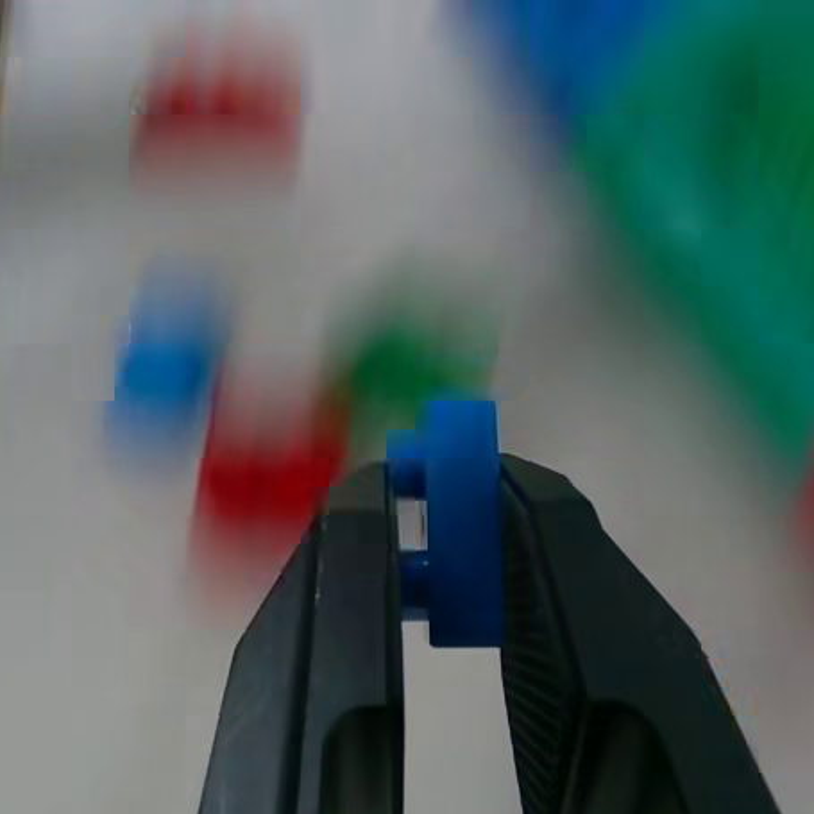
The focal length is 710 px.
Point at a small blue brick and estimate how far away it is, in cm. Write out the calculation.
Pixel: (462, 519)
Endpoints: (442, 401), (446, 646)
Span in the image = √((446 - 442)² + (646 - 401)²) = 245 px
Physical span ≈ 3.1 cm
Distance from the camera = focal length · physical span / span in the image = 710 · 3.1 / 245 = 9.0 cm
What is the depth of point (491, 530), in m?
0.09
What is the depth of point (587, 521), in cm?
7.7
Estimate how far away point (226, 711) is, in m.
0.06
